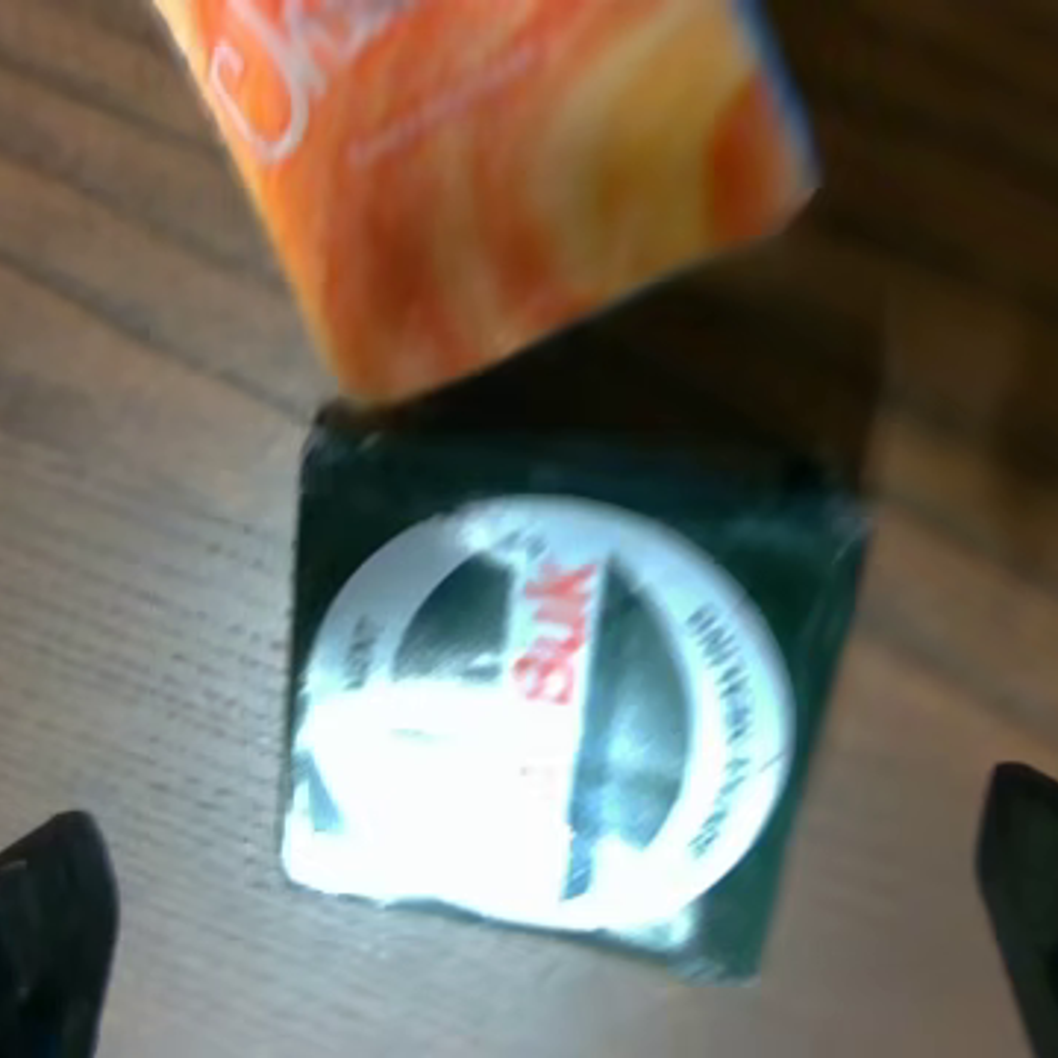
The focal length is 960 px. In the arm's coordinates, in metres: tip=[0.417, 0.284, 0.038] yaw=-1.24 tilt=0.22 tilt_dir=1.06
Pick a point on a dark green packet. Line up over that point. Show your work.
Dark green packet: pixel (574, 612)
Spot straight below the gripper: (542, 775)
Error right in the picture ≈ 0.003 m
Error up in the picture ≈ 0.021 m
Picture right, in the arm's axes = (cos(yaw), sin(yaw)) = (cos(-1.24), sin(-1.24)) = (0.325, -0.946)
Picture up, in the arm's axes = (-sin(yaw), cos(yaw)) = (0.946, 0.325)
Move = error right · picture right + error up · picture up = 0.003 · (0.325, -0.946) + 0.021 · (0.946, 0.325) = (0.021, 0.004) m
Goal = tip + move = (0.417, 0.284) + (0.021, 0.004) = (0.438, 0.288) m
Distance to move = √(0.021² + 0.004²) = 0.021 m
Lined up before the move (within 0.02 m)? 0.021 ≥ 0.02, so no
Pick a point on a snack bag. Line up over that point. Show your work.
Snack bag: pixel (509, 151)
Spot straight below the gripper: (542, 775)
Error right in the picture ≈ -0.003 m
Error up in the picture ≈ 0.069 m
Picture right, in the arm's axes = (cos(yaw), sin(yaw)) = (cos(-1.24), sin(-1.24)) = (0.325, -0.946)
Picture up, in the arm's axes = (-sin(yaw), cos(yaw)) = (0.946, 0.325)
Move = error right · picture right + error up · picture up = -0.003 · (0.325, -0.946) + 0.069 · (0.946, 0.325) = (0.064, 0.025) m
Goal = tip + move = (0.417, 0.284) + (0.064, 0.025) = (0.481, 0.309) m
Distance to move = √(0.064² + 0.025²) = 0.069 m
Lined up before the move (within 0.02 m)? 0.069 ≥ 0.02, so no
